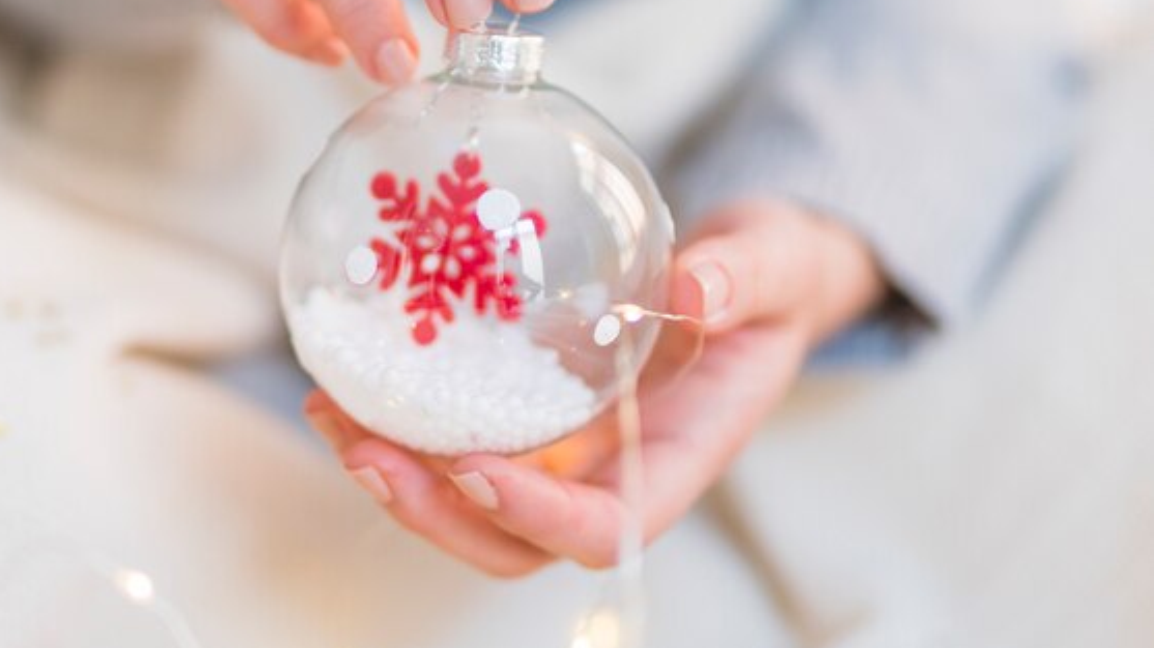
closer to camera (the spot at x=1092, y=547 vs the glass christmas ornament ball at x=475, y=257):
The glass christmas ornament ball at x=475, y=257
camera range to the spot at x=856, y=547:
604 mm
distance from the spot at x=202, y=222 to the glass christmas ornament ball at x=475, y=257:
177 mm
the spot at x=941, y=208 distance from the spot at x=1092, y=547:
104 mm
